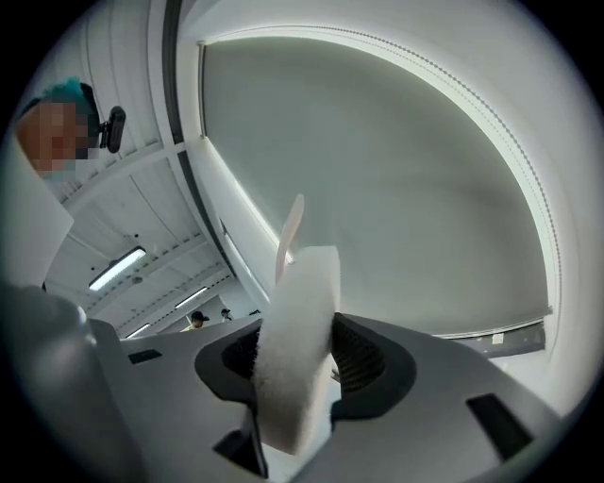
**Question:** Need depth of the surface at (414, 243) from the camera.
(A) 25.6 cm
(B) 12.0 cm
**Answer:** (A) 25.6 cm

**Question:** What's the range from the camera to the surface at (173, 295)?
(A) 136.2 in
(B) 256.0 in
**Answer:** (A) 136.2 in

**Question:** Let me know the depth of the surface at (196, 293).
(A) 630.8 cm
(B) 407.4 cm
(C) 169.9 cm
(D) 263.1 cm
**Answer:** (B) 407.4 cm

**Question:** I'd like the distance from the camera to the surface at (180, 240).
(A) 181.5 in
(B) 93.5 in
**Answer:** (B) 93.5 in

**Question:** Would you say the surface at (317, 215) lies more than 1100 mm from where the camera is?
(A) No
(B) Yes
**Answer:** (A) No

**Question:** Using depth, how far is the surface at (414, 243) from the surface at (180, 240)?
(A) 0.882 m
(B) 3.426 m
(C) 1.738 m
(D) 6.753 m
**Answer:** (B) 3.426 m

